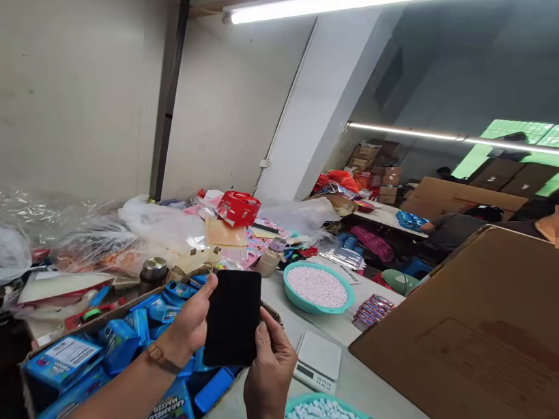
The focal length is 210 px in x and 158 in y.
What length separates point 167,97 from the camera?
0.81m

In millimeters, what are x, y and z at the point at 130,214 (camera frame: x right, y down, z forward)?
(-653, 28, 849)

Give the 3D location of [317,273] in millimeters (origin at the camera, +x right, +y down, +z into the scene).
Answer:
(174, 414, 1107)

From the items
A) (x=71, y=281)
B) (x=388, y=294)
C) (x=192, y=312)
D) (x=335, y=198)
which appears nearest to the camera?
(x=192, y=312)

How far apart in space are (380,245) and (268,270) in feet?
8.13

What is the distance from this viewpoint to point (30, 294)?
0.55 m

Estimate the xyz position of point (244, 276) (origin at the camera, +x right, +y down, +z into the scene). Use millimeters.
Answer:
(-68, 168, 407)

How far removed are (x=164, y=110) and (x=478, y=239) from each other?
1.19 m

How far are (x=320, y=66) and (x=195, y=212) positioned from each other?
1.52 metres

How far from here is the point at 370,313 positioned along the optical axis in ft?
3.26

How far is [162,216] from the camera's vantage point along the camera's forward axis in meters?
0.92

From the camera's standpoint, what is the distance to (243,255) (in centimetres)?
103.2

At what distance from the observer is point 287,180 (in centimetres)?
187.8

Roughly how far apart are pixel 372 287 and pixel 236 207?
917 millimetres

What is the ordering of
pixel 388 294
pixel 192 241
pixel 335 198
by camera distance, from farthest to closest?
1. pixel 335 198
2. pixel 388 294
3. pixel 192 241

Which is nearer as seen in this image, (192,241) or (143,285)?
(143,285)

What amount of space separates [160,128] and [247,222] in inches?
30.06

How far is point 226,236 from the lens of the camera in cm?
111.5

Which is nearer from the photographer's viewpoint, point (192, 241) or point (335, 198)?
point (192, 241)

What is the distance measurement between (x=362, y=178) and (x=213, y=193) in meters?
3.63

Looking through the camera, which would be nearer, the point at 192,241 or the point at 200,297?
the point at 200,297

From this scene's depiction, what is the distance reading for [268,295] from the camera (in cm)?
94.6

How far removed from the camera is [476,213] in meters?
2.30
